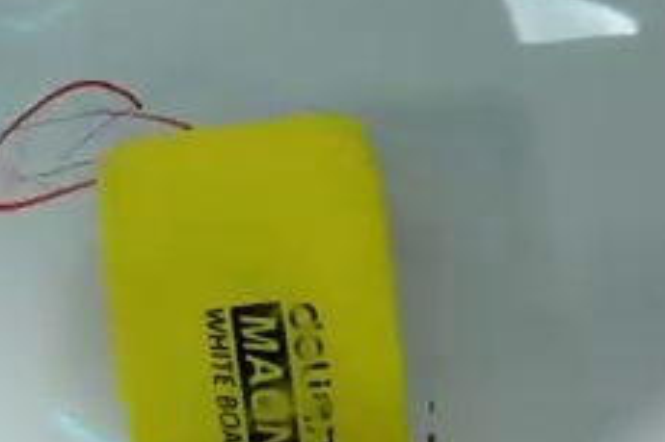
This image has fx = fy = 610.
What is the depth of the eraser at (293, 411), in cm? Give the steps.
True span ≈ 4.5 cm
Endpoints: (130, 429), (406, 400)
Span in the image = √((406 - 130)² + (429 - 400)²) = 278 px
Distance = focal length · true span / span in the image = 610 · 4.5 / 278 = 9.9 cm
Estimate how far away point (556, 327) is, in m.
0.126
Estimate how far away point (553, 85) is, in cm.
13.6
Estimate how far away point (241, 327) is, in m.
0.097
